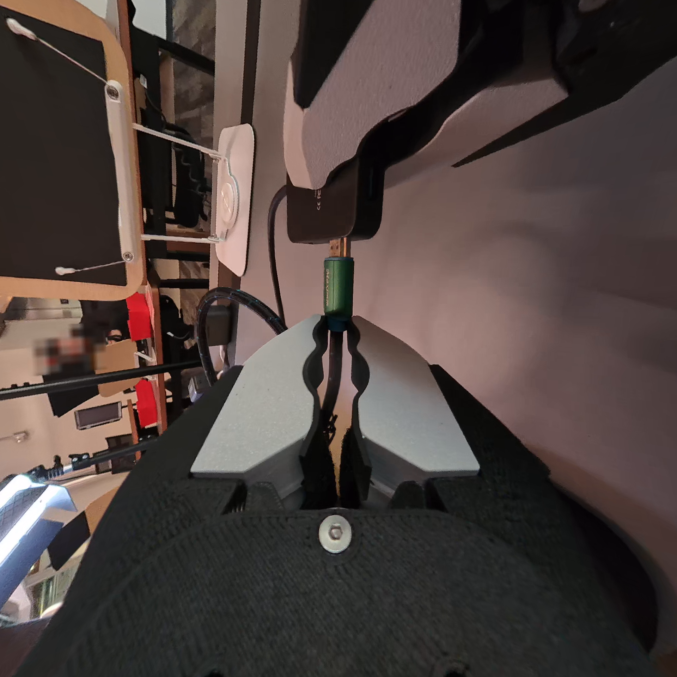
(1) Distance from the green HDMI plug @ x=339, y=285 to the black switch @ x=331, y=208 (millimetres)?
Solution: roughly 31 mm
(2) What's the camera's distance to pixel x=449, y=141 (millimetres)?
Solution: roughly 96 mm
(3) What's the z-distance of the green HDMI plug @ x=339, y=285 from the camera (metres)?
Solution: roughly 0.123 m
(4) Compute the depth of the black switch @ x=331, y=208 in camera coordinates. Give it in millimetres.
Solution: roughly 116 mm
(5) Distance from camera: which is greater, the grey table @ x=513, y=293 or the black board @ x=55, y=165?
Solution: the black board
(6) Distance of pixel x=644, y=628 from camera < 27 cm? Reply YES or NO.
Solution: YES
